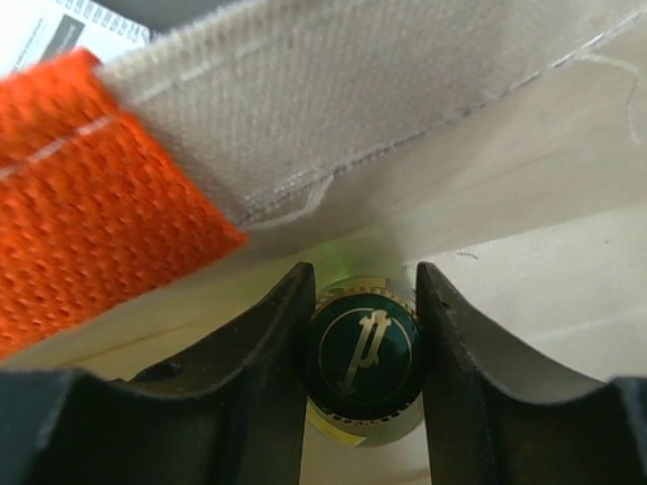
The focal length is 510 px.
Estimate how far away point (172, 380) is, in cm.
7.0
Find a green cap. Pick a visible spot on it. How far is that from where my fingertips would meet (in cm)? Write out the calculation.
Where the fingertips would meet: pixel (367, 274), depth ≈ 14.9 cm
Green cap: pixel (363, 337), depth ≈ 11.9 cm
Ahead = object depth − fingertip depth = 11.9 − 14.9 = -3.0 cm
Right of the fingertips ≈ 0.0 cm
Down from the fingertips ≈ 1.1 cm
Total distance = √(ahead² + right² + down²) = √((-3.0)² + 0.0² + 1.1²) = 3.2 cm
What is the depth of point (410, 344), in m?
0.12
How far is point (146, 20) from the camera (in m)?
0.34
